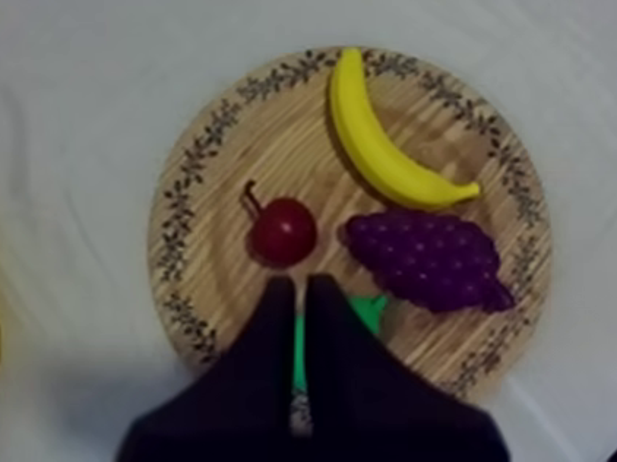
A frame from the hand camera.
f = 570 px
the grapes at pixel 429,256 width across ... 7.3 cm
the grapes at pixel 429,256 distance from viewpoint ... 40.3 cm
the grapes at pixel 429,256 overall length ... 11.6 cm
